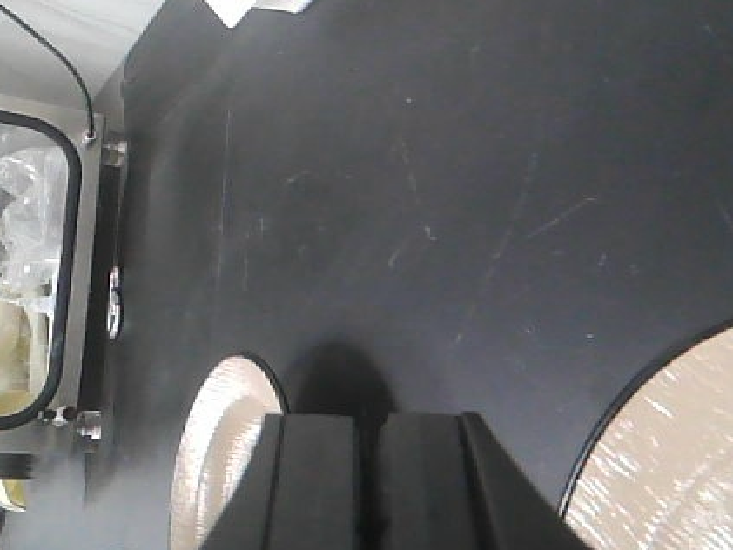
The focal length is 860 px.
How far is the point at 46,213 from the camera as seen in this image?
3.555 ft

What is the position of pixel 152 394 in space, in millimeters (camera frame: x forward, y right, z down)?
(901, -222, 124)

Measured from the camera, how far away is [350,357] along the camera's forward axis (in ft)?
1.790

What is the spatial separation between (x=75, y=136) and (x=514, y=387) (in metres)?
0.862

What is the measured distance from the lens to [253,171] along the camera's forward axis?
738 mm

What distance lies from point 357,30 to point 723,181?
0.345 metres

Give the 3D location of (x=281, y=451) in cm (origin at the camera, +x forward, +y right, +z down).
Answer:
(10.5, -1.0, 2.1)

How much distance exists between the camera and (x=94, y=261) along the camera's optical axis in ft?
3.621

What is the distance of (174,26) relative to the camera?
1.032 m

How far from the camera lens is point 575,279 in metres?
0.377

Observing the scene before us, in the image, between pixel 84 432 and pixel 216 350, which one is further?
pixel 84 432

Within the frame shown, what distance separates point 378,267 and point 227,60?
0.401m

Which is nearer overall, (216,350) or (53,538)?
(216,350)

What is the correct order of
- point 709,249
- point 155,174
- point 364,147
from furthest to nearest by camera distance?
point 155,174, point 364,147, point 709,249

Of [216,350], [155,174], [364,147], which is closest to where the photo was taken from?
[364,147]

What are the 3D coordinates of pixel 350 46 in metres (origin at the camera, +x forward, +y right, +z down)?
(0.607, -0.011, -0.163)

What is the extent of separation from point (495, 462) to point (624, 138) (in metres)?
0.289

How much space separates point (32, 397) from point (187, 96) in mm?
406

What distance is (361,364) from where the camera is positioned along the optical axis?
533 mm

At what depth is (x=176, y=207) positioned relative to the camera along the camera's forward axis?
36.25 inches

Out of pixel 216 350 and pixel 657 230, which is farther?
pixel 216 350

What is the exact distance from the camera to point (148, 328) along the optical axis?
948 mm
